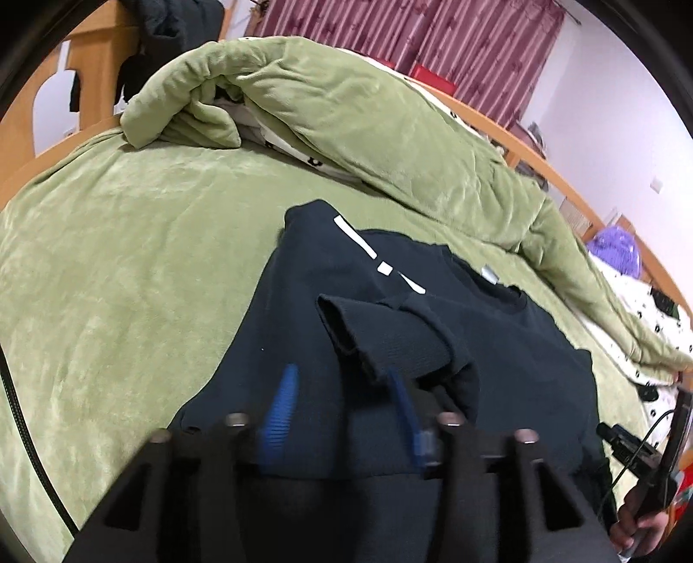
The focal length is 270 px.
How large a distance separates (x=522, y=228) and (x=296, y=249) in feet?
1.70

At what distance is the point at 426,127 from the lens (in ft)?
1.48

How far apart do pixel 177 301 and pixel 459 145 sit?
0.63 m

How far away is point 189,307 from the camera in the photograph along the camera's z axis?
0.629 feet

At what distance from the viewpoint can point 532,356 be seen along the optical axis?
0.829 feet

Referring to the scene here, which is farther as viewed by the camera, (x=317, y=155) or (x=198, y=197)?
(x=317, y=155)

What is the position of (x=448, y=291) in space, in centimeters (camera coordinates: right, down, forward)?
(12.7, -1.2, 30.3)

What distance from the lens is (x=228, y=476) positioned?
2.04 inches

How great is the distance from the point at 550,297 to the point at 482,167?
334mm

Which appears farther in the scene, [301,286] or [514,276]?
[514,276]

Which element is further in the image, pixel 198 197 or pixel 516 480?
pixel 198 197

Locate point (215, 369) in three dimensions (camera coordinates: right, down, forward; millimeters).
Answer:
(-90, 48, 169)

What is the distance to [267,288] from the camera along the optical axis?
204mm

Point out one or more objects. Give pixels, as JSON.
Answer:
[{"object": "bed", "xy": [108, 282]}]

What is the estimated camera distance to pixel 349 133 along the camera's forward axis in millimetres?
393

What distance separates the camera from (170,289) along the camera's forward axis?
194mm

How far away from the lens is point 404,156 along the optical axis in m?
0.42

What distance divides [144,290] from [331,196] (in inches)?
11.71
